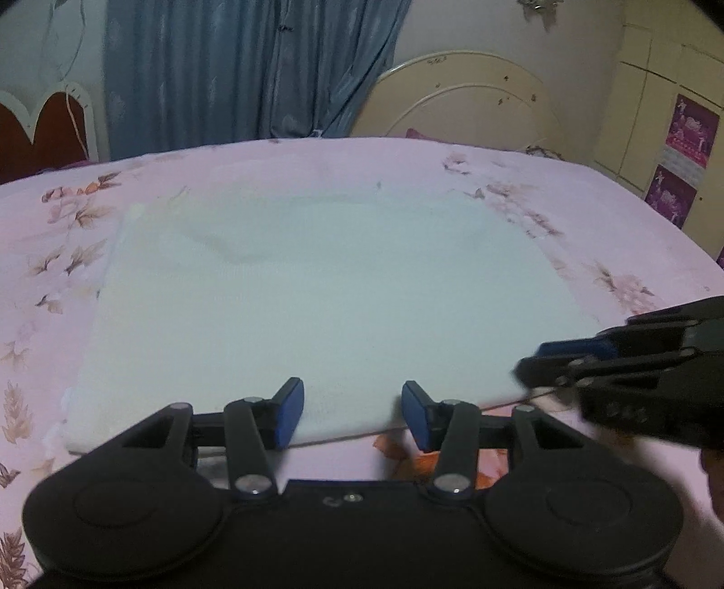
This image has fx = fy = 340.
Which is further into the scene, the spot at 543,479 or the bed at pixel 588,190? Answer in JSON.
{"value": "bed at pixel 588,190"}
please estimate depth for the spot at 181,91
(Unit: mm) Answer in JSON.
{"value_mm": 1072}
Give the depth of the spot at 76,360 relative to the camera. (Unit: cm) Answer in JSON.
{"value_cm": 14.5}
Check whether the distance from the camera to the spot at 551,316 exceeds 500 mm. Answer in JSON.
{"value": false}
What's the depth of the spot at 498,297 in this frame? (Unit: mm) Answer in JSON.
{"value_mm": 221}
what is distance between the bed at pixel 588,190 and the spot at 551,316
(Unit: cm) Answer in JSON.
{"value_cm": 56.6}
